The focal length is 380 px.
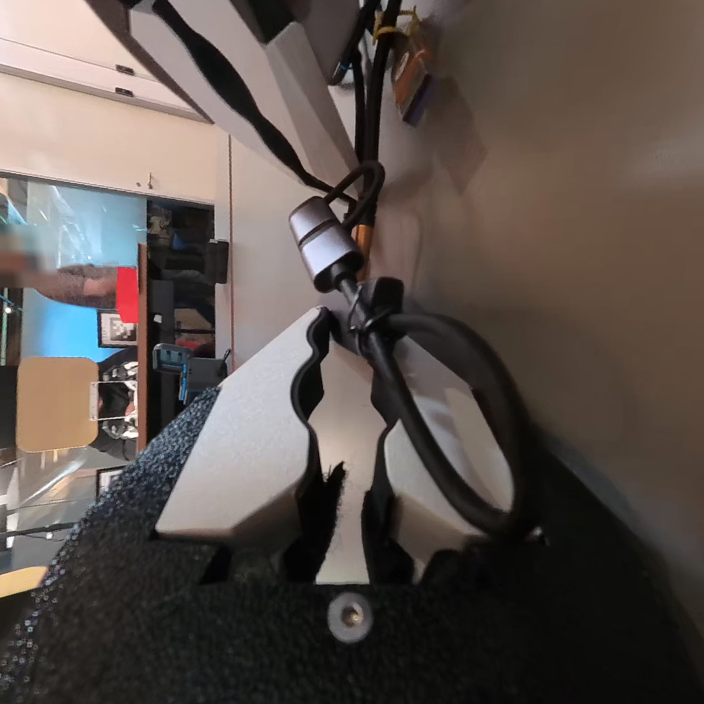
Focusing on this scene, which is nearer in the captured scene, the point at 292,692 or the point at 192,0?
the point at 292,692

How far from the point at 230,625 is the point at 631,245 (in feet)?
0.30

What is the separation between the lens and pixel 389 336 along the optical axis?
10.6 cm

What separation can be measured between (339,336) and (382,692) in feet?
0.34

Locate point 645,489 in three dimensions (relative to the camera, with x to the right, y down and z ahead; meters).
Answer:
(0.054, 0.025, 0.070)

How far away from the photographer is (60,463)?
3178 mm

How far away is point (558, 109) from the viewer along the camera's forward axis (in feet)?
0.28

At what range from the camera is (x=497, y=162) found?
10.2 centimetres

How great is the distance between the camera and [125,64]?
3709mm

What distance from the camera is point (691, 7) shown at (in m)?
0.07

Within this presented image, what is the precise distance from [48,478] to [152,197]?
2.69 m

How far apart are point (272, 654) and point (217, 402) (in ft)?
0.18

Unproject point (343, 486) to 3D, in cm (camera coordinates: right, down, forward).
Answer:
(-0.4, 6.5, 18.4)

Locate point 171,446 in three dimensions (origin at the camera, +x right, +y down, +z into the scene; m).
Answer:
(-0.037, 0.020, 0.078)

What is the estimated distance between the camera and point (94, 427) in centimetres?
145.7

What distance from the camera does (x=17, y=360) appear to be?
3135mm

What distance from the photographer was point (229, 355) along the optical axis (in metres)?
0.50

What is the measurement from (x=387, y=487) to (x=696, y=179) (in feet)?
0.24

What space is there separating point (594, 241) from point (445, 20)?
0.09 meters
